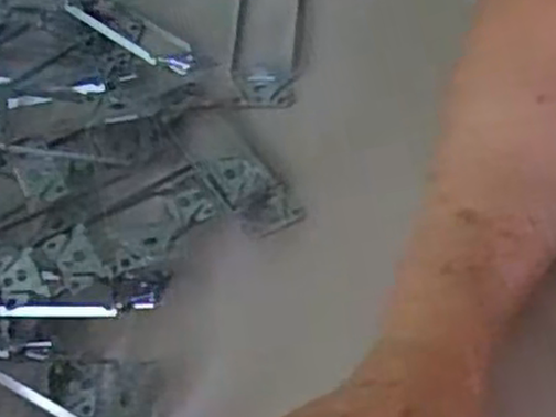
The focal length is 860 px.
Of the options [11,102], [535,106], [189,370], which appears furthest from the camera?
[11,102]

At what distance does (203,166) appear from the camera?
444 millimetres

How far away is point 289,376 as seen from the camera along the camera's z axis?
0.403 metres

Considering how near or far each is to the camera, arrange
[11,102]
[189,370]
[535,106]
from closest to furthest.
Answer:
[535,106], [189,370], [11,102]

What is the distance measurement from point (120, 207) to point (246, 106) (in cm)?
8.9

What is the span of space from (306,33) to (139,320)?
0.614 ft

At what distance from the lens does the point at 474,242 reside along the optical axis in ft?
1.133

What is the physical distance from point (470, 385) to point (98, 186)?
215 millimetres

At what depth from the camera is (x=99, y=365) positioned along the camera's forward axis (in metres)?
0.404

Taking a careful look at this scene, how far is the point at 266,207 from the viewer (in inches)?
16.97

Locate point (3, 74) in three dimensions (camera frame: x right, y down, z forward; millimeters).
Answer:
(-152, -75, 478)

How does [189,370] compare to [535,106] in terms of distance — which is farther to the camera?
[189,370]

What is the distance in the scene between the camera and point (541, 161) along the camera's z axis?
1.215 feet

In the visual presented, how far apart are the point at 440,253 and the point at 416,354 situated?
4.5 cm

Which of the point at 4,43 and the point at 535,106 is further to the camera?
the point at 4,43

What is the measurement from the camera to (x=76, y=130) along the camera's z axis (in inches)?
17.96

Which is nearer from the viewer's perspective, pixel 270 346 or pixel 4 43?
pixel 270 346

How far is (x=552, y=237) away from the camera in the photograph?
37.3cm

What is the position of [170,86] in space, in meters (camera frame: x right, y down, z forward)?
(-0.059, -0.067, 0.469)

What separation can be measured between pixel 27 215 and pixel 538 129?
25.0 centimetres

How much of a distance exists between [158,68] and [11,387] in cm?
17.8

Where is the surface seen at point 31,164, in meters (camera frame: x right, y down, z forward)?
(-0.124, -0.022, 0.435)

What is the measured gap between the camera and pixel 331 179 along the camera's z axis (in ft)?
1.441
